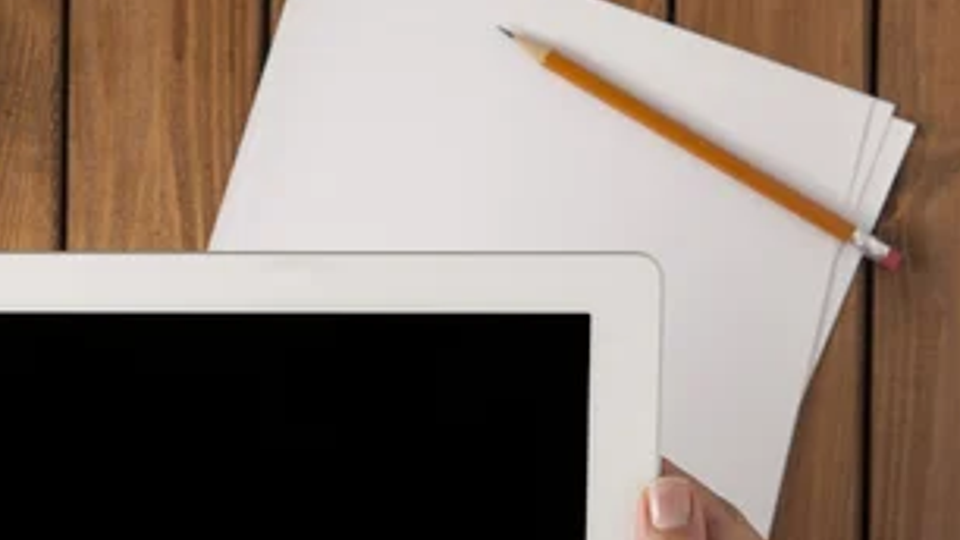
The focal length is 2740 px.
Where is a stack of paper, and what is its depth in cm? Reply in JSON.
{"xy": [560, 183], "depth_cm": 97.3}
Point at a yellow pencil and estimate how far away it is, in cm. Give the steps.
Pixel: (710, 152)
Edge pixels: (500, 29), (898, 262)
Size in pixels = √((898 − 500)² + (262 − 29)²) = 461 px
Real size ≈ 16.2 cm
Depth = focal length × real size / size in pixels = 2740 × 16.2 / 461 = 96.3 cm
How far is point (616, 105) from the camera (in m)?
0.96
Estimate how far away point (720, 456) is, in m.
0.97
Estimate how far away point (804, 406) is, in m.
0.97
